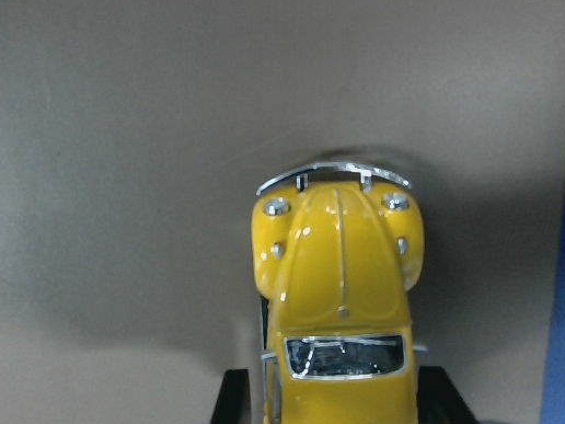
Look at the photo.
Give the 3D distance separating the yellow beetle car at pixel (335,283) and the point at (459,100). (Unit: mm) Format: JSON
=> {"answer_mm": 69}
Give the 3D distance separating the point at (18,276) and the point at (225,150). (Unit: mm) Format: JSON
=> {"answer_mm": 78}
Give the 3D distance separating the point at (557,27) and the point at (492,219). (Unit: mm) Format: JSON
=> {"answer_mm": 60}
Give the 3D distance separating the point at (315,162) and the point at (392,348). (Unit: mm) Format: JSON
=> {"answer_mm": 60}
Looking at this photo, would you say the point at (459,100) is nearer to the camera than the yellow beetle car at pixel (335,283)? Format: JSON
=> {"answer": false}
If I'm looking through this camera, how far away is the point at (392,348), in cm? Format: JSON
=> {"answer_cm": 12.8}
